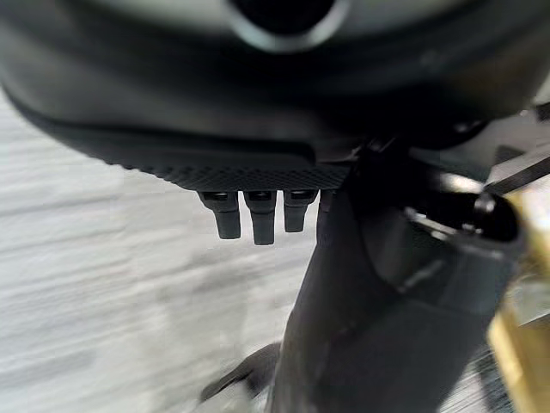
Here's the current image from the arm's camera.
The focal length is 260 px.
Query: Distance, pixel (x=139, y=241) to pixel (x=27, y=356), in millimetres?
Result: They're about 250 millimetres apart.
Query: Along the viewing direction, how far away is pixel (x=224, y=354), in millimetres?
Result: Approximately 497 millimetres.
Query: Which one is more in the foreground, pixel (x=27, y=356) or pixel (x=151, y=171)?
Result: That's pixel (x=151, y=171).
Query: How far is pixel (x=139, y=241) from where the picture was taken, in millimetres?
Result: About 498 millimetres from the camera.
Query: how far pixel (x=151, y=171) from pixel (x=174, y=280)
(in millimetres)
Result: Best guess: 482 millimetres.
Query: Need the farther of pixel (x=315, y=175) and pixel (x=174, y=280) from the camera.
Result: It would be pixel (x=174, y=280).
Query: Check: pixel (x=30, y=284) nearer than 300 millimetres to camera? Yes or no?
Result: no
